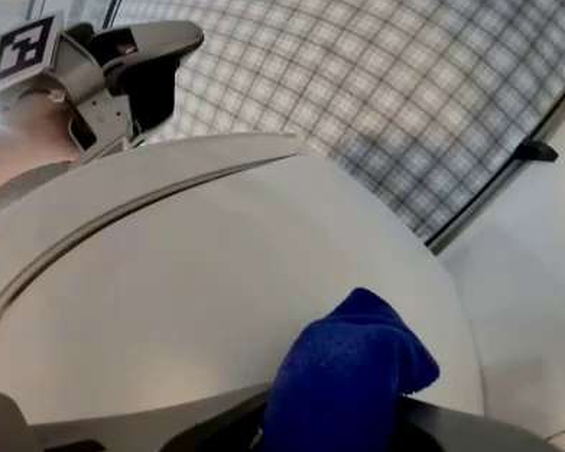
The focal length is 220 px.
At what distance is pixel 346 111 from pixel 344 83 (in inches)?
3.09

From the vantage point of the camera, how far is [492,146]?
0.413 metres

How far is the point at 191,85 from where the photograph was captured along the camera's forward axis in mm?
738

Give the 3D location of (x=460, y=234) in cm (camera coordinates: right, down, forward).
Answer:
(49.1, 0.2, 50.0)

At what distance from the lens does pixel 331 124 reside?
1.937 ft

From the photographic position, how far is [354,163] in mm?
593

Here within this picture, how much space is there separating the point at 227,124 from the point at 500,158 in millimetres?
799

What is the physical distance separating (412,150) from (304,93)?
1.092 feet

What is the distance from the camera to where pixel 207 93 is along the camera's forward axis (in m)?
0.721

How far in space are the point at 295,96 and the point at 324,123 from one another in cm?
11.7

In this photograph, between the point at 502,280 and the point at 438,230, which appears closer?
the point at 502,280

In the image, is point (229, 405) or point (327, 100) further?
point (327, 100)

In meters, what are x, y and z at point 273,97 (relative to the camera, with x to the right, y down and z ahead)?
(-0.032, -0.382, 0.635)

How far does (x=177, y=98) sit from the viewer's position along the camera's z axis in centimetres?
77.9

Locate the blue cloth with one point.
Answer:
(351, 363)

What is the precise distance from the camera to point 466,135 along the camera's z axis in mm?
440

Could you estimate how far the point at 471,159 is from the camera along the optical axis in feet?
1.466

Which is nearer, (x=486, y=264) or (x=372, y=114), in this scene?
(x=486, y=264)
